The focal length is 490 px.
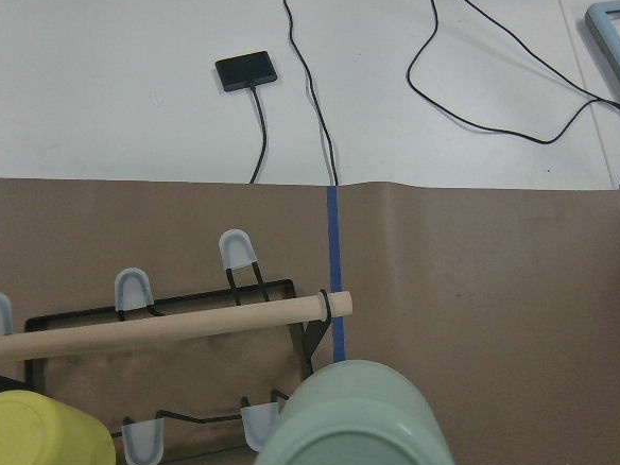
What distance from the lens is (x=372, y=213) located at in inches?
19.48

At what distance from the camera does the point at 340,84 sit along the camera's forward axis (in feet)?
2.25

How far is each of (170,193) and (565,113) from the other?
564 millimetres

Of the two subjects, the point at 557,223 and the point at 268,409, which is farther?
the point at 557,223

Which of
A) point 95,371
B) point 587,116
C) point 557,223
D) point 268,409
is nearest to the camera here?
point 268,409

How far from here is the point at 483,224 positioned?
1.653 ft

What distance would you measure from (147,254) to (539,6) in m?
0.71

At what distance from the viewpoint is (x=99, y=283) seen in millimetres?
448

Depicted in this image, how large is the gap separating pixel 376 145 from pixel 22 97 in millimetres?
454

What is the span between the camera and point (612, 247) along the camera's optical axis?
508 millimetres

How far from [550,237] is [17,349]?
47.4 cm

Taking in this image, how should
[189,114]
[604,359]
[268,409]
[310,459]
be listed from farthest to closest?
[189,114] > [604,359] > [268,409] > [310,459]

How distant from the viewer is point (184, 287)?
0.45m

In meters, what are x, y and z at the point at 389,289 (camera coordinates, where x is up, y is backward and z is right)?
(-0.054, -0.469, 0.076)

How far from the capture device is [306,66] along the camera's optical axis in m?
0.69

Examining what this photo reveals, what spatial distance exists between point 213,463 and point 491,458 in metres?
0.23

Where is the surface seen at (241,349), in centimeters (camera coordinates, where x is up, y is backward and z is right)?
(-10.3, -43.5, -6.0)

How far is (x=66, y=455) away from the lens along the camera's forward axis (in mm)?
259

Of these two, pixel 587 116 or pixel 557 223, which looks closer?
pixel 557 223

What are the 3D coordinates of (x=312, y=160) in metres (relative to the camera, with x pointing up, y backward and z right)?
(0.093, -0.637, 0.003)

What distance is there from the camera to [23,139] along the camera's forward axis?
1.985 ft

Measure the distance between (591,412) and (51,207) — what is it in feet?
1.76

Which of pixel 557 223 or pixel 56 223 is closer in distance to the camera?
pixel 56 223
